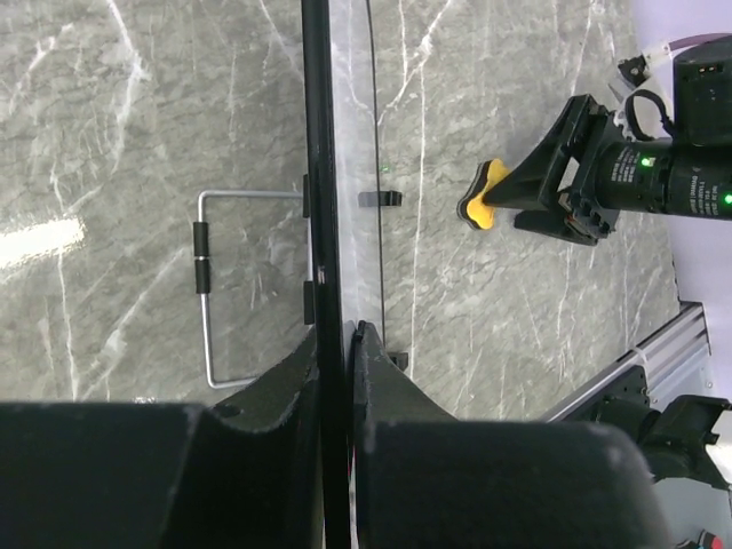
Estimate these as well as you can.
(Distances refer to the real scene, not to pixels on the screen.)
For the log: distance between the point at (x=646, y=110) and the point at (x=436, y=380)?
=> approximately 12.6 in
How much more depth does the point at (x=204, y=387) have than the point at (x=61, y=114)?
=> approximately 2.0 in
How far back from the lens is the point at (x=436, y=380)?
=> approximately 17.8 in
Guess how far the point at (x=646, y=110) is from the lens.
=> approximately 16.0 in
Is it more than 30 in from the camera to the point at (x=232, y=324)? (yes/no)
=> no
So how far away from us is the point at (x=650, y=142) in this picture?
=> approximately 13.9 in
